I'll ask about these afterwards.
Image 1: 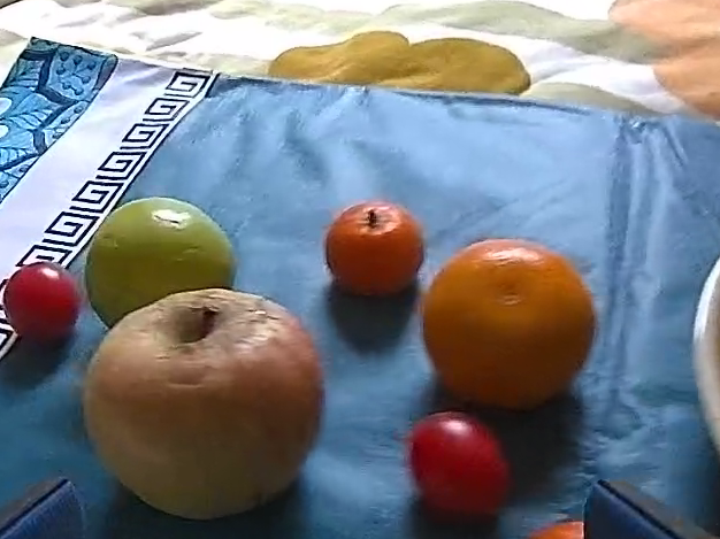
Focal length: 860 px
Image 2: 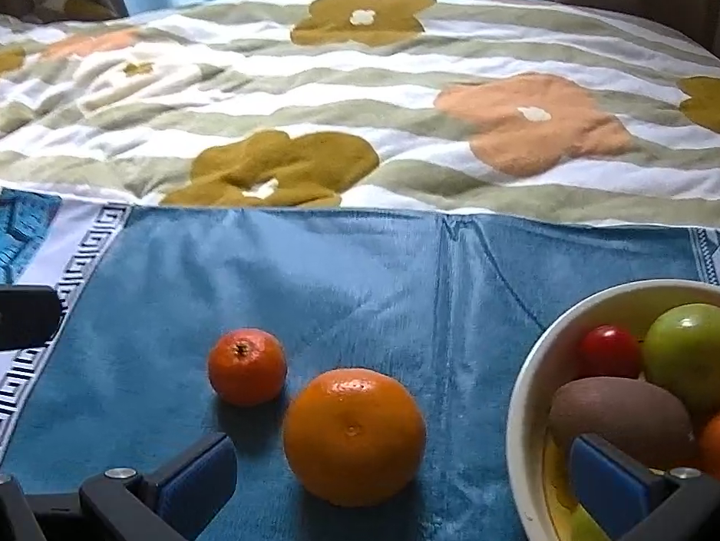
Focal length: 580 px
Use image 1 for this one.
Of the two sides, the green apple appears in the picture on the left.
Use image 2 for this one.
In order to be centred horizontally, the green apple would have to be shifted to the left.
